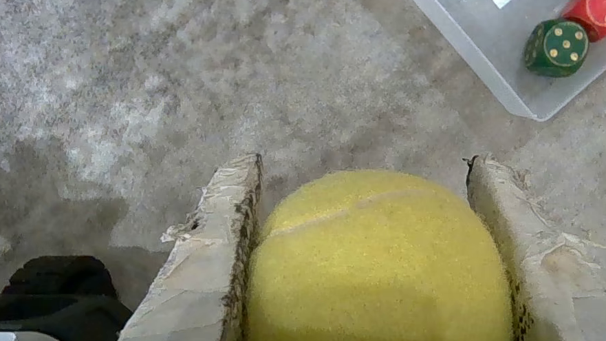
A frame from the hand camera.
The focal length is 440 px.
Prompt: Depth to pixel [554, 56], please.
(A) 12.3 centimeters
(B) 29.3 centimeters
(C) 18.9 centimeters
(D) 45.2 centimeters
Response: D

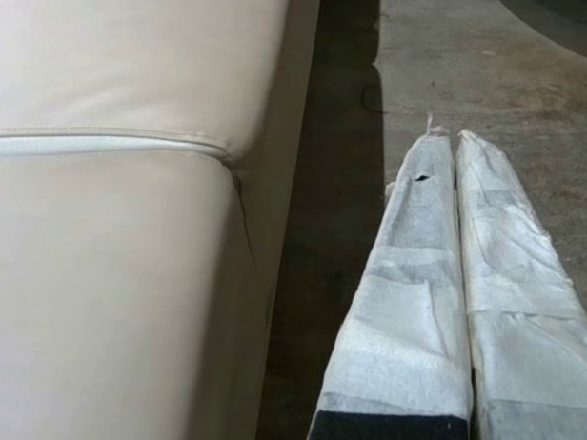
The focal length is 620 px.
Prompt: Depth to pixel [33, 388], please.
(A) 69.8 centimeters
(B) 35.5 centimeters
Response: B

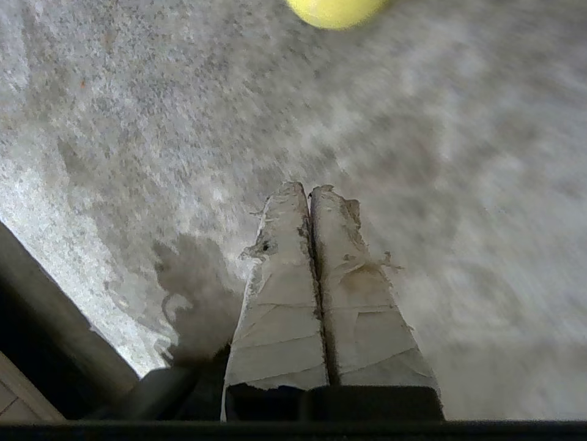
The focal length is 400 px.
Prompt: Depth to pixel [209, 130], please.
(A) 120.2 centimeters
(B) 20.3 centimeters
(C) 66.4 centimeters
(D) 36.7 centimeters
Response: D

